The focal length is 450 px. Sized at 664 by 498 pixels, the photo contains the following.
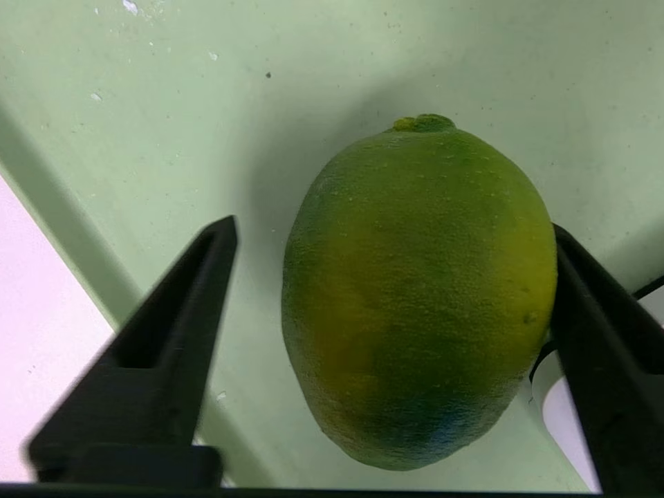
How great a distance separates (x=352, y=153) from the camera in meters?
0.091

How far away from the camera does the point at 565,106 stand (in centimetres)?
13.3

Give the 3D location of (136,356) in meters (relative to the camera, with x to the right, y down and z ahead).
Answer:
(-0.034, 0.019, 0.079)

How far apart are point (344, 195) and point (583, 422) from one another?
0.064 meters

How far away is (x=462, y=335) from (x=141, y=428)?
0.056 meters

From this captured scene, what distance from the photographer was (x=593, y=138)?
13.3 centimetres

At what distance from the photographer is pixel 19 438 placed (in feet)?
0.577

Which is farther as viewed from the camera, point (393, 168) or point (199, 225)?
point (199, 225)

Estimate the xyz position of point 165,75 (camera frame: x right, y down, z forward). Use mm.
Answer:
(-53, -56, 144)

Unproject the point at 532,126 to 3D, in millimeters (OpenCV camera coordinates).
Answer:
(61, -37, 135)

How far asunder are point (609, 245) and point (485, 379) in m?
0.080

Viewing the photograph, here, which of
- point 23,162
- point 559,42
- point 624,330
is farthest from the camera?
point 23,162

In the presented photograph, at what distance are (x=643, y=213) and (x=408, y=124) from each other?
8.8 cm

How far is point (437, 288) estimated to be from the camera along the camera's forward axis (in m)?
0.083

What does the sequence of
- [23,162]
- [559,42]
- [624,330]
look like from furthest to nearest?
[23,162]
[559,42]
[624,330]

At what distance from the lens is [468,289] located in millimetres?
83

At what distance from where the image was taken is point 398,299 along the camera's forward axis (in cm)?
8.5

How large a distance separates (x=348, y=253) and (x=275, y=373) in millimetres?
88

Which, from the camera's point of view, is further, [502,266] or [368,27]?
[368,27]

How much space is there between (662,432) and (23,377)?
0.199 meters

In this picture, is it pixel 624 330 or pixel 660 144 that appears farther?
pixel 660 144

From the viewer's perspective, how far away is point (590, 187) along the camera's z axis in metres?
0.136

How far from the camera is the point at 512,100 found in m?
0.134
